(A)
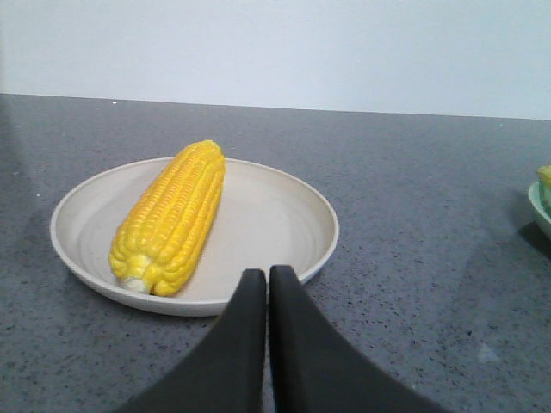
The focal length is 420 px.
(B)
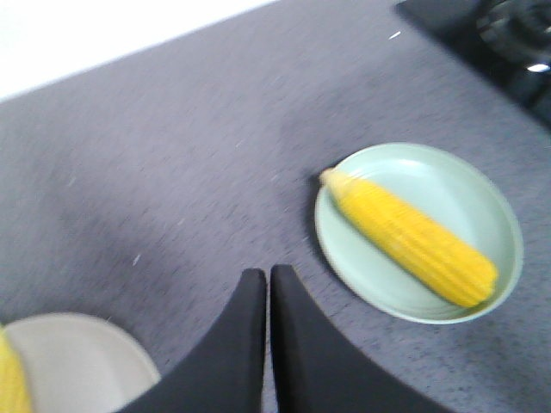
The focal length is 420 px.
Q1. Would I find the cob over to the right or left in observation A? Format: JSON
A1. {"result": "left"}

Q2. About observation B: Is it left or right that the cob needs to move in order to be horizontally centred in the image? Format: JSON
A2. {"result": "left"}

